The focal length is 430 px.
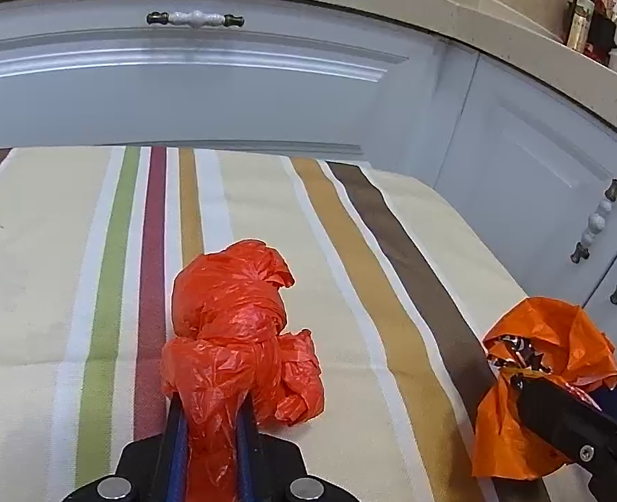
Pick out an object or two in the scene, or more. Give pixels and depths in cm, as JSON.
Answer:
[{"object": "red bag", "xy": [236, 354], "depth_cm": 11.7}]

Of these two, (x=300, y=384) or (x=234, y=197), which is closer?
(x=300, y=384)

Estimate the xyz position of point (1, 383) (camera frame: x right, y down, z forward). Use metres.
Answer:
(-0.116, 0.049, 0.126)

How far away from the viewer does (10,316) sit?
0.153 m

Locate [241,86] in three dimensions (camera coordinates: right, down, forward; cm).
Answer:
(-8.2, -22.6, 54.9)

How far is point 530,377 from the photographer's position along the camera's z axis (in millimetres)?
143

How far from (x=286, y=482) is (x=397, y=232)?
0.732ft

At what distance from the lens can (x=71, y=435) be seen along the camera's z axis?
0.397ft

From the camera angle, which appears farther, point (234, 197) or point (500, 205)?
point (500, 205)

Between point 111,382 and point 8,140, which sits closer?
point 111,382

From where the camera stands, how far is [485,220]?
24.83 inches

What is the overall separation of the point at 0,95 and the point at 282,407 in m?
0.523

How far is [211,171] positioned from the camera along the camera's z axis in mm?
296

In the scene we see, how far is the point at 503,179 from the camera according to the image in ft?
1.935

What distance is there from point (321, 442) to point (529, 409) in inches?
3.13

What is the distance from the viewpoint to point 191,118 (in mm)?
547

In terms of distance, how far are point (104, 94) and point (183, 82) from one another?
104 millimetres

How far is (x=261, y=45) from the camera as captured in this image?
52.6 centimetres
